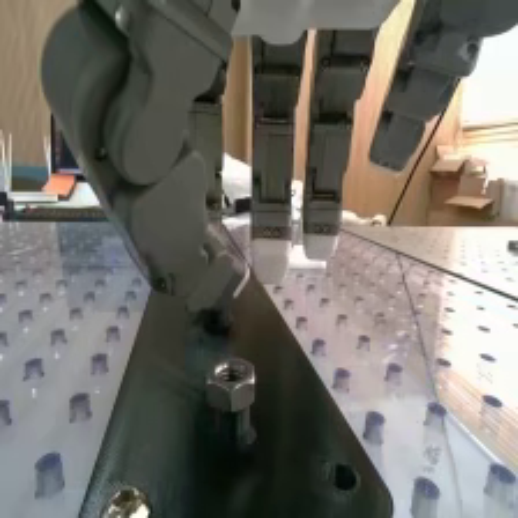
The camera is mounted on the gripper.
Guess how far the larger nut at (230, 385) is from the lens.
About 3.2 inches.
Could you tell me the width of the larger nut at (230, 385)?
About 0.5 inches.
